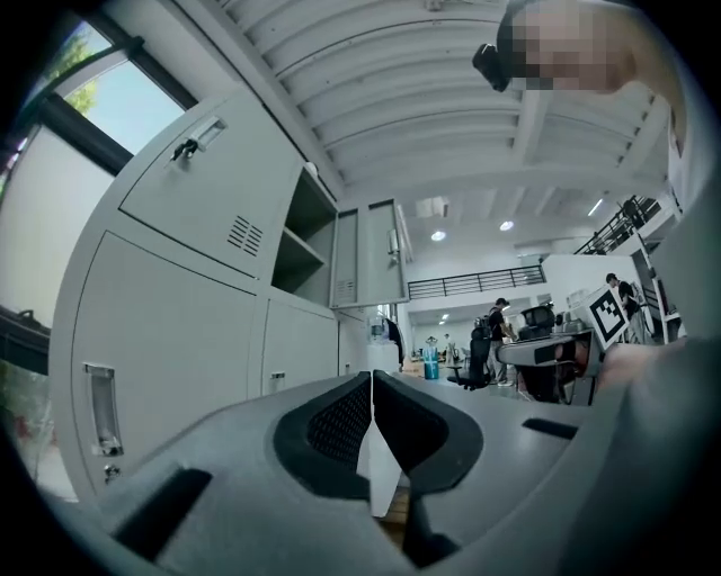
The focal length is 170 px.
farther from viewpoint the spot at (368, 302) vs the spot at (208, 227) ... the spot at (368, 302)
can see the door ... true
